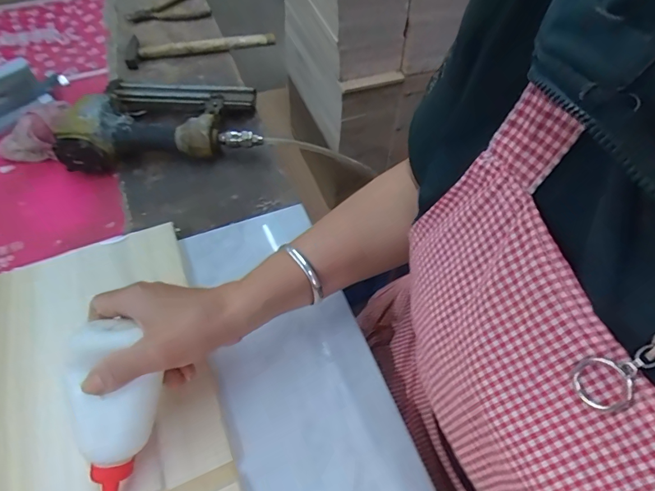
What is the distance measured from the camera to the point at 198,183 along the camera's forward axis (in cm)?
52.3

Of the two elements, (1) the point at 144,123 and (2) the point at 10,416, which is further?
(1) the point at 144,123

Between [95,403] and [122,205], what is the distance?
0.28m

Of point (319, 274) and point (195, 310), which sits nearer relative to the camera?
point (195, 310)

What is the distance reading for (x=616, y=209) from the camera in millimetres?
148

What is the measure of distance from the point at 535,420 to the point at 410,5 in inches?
20.86

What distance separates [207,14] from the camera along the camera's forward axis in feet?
2.50

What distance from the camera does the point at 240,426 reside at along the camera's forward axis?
344mm

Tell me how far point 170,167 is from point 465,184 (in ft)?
1.42

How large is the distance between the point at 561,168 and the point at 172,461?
35.0cm

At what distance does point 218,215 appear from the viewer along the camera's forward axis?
19.50 inches

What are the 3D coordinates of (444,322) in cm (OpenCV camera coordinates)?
(6.3, 4.1, 21.3)

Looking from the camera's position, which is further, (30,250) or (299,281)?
(30,250)

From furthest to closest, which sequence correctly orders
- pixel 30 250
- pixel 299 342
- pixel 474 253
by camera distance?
pixel 30 250 → pixel 299 342 → pixel 474 253

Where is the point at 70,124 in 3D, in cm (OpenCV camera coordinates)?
(-32.3, -15.3, 49.5)

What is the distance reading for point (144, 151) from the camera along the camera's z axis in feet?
1.73

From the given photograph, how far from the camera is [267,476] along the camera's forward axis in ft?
1.08

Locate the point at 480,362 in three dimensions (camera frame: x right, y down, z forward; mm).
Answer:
(72, 56, 186)

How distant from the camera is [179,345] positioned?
0.29 metres

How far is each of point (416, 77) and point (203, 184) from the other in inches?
14.09

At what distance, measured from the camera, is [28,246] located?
1.565ft

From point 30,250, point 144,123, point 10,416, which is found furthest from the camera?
point 144,123

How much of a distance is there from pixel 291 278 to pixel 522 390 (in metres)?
0.20
